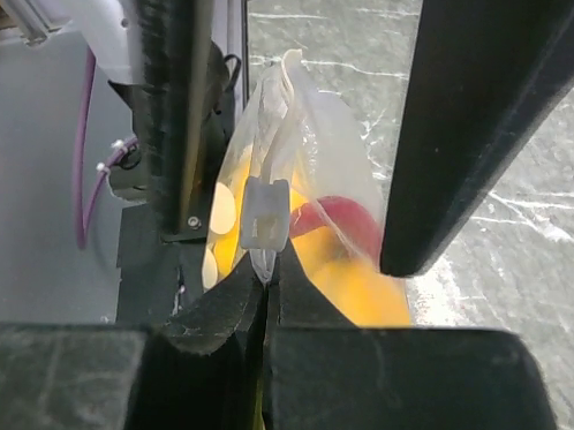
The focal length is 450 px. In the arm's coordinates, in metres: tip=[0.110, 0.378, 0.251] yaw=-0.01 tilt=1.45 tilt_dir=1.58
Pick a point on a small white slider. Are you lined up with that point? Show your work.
Small white slider: pixel (263, 219)
Where the gripper would land if lowered vertically: (335, 383)
Offset right in the image: about 0.008 m, after correcting for the viewing angle (in raw pixels, the point is left of the landing spot)
Offset up in the image: about -0.018 m, after correcting for the viewing angle (in raw pixels, the point is above the landing spot)
Image right, in the arm's axes = (cos(yaw), sin(yaw)) = (cos(-0.01), sin(-0.01)) = (1.000, -0.010)
Image up, in the arm's axes = (-sin(yaw), cos(yaw)) = (0.010, 1.000)
Move = offset right * image right + offset up * image up = 0.008 * (1.000, -0.010) + (-0.018) * (0.010, 1.000) = (0.008, -0.018) m
Target = tip + move = (0.110, 0.378) + (0.008, -0.018) = (0.118, 0.360) m
Distance to move = sqrt(0.008^2 + (-0.018)^2) = 0.01970 m
Lined up (within 0.02 m)? 0.01970 < 0.02, so yes
